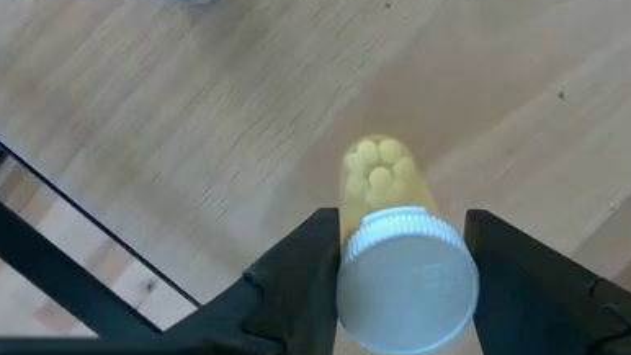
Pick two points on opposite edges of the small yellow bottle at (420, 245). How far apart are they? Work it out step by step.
Physical size ≈ 2.1 cm
Edges: (342, 244), (466, 247)
Apparent size = √((466 - 342)² + (247 - 244)²) = 124 px
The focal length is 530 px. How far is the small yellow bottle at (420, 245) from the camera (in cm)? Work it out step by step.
Depth = focal length × physical size / apparent size = 530 × 2.1 / 124 = 9.0 cm
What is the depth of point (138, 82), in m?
0.149
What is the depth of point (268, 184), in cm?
15.5
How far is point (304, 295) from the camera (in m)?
0.069
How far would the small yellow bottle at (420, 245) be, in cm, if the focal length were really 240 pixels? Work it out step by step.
Depth = focal length × physical size / apparent size = 240 × 2.1 / 124 = 4.1 cm
